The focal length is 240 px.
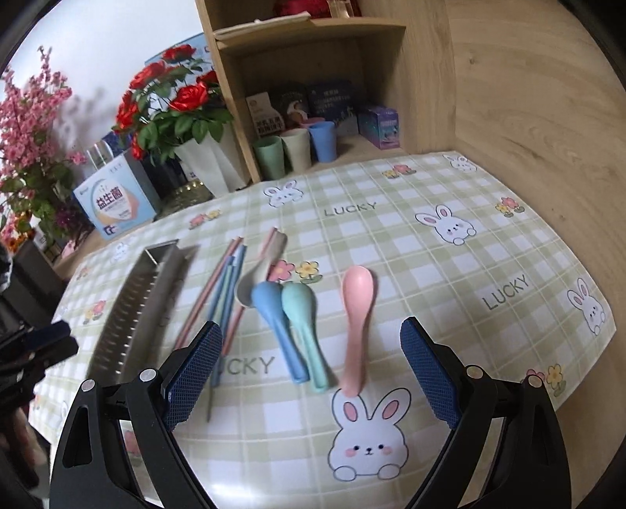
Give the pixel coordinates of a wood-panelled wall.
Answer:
[528, 98]

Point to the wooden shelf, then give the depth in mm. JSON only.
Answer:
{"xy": [313, 59], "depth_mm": 601}

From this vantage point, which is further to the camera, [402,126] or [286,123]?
[286,123]

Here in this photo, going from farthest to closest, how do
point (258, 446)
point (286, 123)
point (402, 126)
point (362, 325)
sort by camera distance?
point (286, 123) > point (402, 126) > point (362, 325) > point (258, 446)

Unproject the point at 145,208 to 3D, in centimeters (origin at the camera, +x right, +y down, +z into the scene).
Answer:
(-51.1, -16.3, 61.9)

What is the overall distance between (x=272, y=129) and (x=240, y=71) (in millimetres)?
261

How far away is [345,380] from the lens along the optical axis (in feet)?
0.69

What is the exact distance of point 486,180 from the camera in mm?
405

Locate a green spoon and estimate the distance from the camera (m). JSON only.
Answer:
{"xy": [305, 321], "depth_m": 0.257}

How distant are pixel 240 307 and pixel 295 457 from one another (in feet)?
0.64

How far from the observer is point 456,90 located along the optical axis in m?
0.41

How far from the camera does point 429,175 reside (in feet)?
1.47

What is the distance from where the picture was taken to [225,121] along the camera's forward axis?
411mm

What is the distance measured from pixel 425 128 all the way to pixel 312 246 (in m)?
0.45

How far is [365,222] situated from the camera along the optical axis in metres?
0.37

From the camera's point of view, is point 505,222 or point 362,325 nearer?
point 362,325

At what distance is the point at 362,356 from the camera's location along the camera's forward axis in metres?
0.23

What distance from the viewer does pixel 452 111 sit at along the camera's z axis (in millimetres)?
455

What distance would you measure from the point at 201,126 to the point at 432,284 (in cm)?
48.3

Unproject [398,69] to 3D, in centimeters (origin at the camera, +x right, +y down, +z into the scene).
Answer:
(22.9, -48.4, 44.0)

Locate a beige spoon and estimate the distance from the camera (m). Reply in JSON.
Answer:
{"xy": [254, 282], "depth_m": 0.315}

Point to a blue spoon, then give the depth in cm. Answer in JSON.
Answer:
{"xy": [274, 317], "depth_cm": 26.6}

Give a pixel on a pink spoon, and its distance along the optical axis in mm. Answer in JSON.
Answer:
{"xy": [356, 313], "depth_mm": 255}
